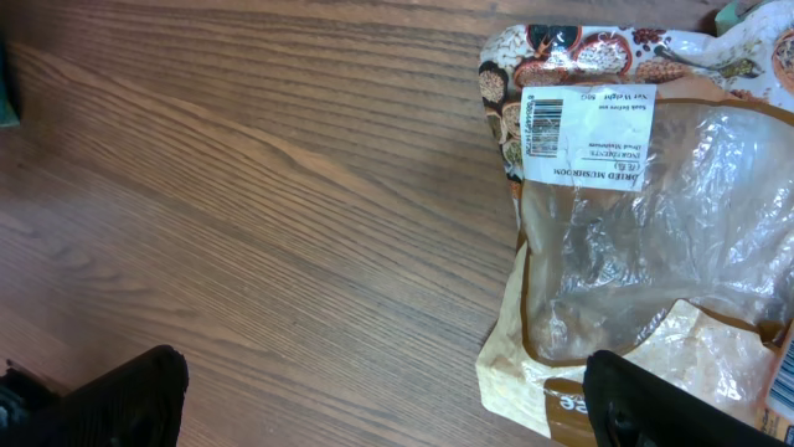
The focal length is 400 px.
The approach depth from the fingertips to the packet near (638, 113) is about 7.7 cm.
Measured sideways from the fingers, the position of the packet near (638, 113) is 8.9 cm right.
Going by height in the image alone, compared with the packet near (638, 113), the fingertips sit lower.
